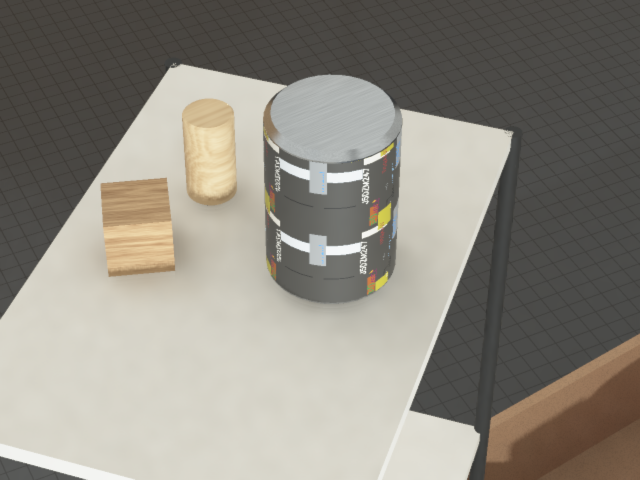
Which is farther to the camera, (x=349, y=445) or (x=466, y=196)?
(x=466, y=196)

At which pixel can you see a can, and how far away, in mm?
(331,187), 856 mm

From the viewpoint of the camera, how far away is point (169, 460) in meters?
0.834

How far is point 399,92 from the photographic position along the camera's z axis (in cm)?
201.1

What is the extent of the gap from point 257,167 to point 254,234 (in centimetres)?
6.1

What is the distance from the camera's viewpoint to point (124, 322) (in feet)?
2.976

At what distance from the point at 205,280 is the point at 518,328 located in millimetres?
827

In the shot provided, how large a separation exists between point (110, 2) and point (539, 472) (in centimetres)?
93.6

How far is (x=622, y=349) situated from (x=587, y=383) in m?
0.048

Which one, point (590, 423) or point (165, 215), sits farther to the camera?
point (590, 423)

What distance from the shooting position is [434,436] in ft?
3.992

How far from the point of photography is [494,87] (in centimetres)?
201.9

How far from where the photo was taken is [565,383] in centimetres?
149.0

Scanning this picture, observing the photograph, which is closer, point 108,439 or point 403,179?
point 108,439

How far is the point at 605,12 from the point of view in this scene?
84.28 inches

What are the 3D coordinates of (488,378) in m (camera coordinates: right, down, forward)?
(0.121, 0.099, 1.178)

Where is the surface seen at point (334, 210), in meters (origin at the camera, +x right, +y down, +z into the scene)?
(0.008, -0.016, 0.867)

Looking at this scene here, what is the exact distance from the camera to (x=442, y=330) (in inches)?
67.23
